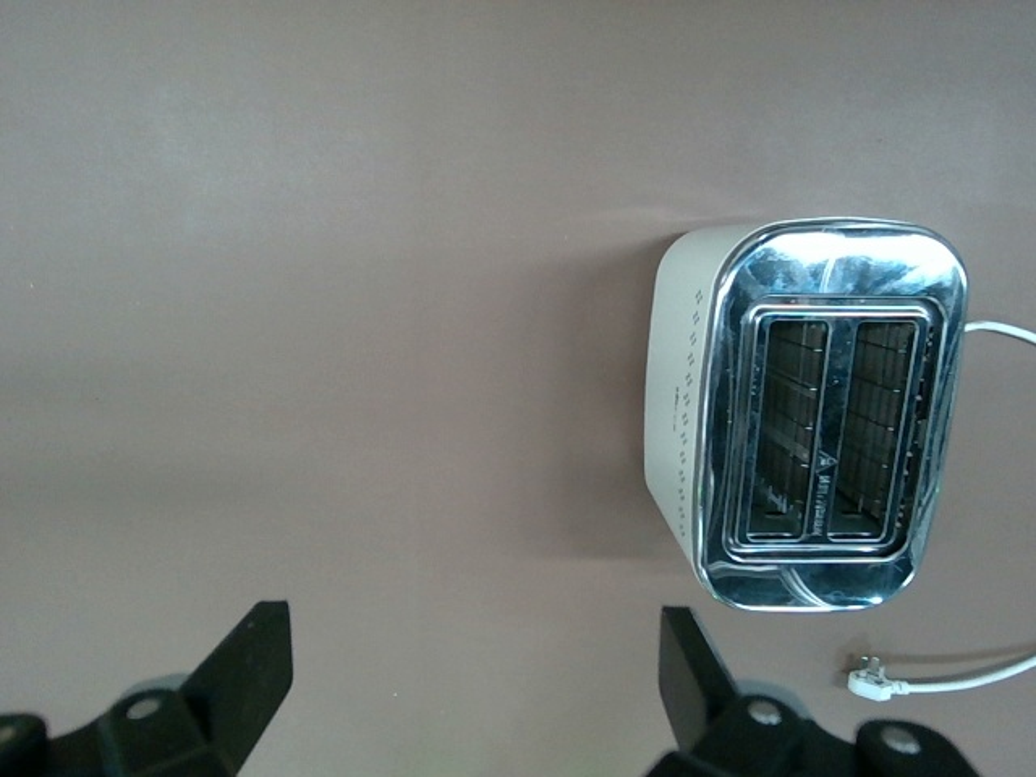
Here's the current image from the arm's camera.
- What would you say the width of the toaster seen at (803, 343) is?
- 7.9 inches
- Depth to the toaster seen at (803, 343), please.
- 15.1 inches
